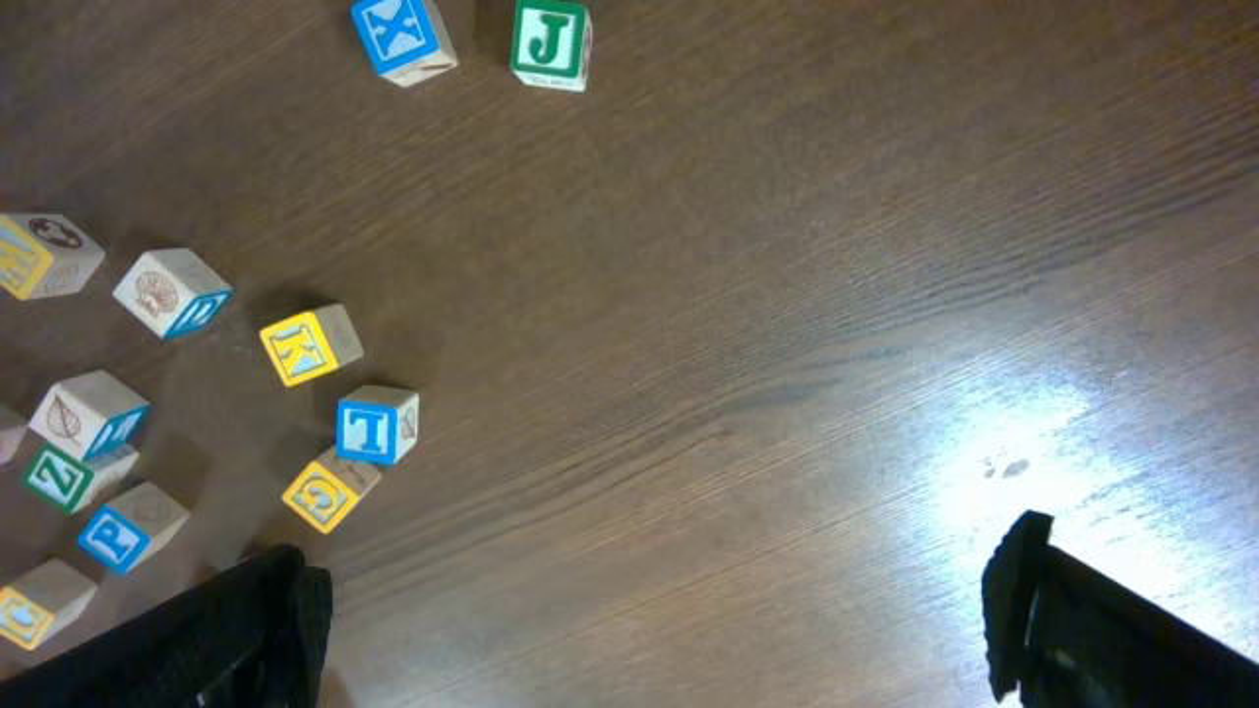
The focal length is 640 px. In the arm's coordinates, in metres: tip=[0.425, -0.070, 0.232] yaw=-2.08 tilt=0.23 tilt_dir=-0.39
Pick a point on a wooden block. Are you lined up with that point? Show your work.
Wooden block: pixel (311, 345)
Going straight down, the gripper lands at: (640, 329)
Offset right in the image ≈ -0.157 m
Offset up in the image ≈ -0.005 m
Image right, in the arm's axes = (cos(yaw), sin(yaw)) = (cos(-2.08), sin(-2.08)) = (-0.487, -0.873)
Image up, in the arm's axes = (-sin(yaw), cos(yaw)) = (0.873, -0.487)
Move = offset right × image right + offset up × image up = -0.157 × (-0.487, -0.873) + (-0.005) × (0.873, -0.487) = (0.072, 0.139) m
Goal = tip + move = (0.425, -0.070) + (0.072, 0.139) = (0.497, 0.069) m
Length of the move = √(0.072² + 0.139²) = 0.157 m
Lined up (within 0.02 m)? 0.157 ≥ 0.02, so no
